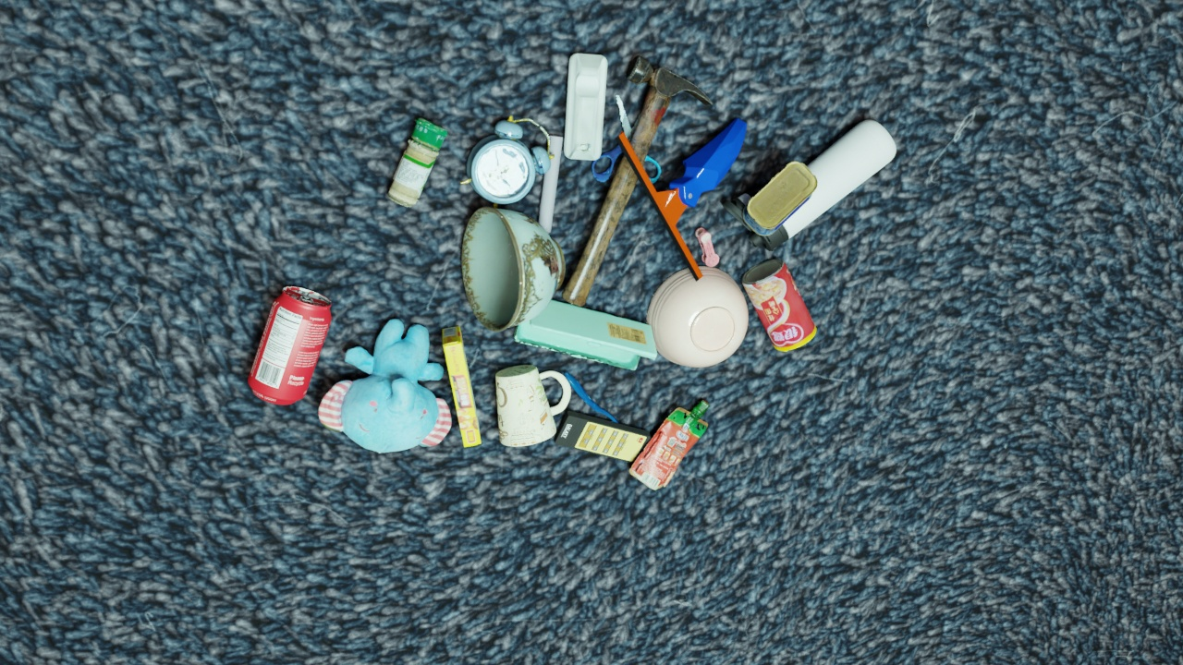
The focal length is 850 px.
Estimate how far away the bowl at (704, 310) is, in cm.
120.5
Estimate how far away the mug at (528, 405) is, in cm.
120.0
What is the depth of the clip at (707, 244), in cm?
119.3
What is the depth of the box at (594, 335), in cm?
116.8
